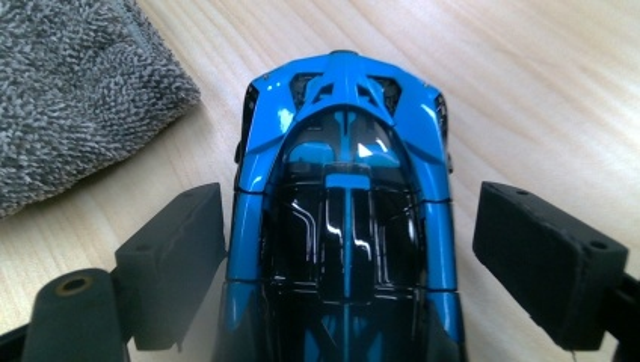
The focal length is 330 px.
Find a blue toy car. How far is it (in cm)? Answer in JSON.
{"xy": [340, 294], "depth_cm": 6.5}
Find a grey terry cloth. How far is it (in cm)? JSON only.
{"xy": [97, 86], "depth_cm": 11.1}
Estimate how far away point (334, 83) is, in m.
0.111
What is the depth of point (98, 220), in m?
0.115
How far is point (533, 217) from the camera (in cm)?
7.1
